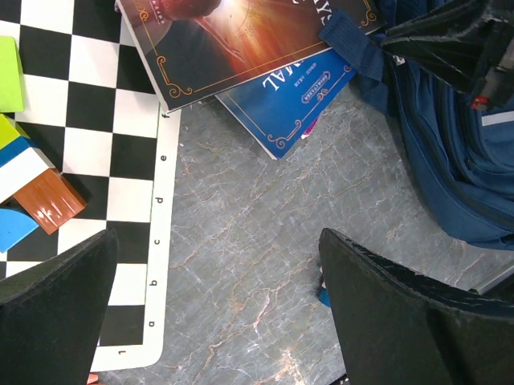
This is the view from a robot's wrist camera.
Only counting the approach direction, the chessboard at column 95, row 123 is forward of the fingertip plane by 0.15 meters.
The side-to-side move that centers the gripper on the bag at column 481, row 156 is 0.25 meters right.
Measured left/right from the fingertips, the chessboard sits 0.10 meters left.
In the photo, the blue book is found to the right of the gripper.
